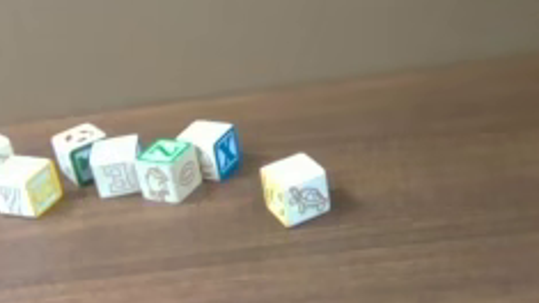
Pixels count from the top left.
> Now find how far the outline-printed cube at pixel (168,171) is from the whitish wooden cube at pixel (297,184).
3.6 in
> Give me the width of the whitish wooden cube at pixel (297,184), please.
1.5 in or so.
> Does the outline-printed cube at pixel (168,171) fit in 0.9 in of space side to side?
No.
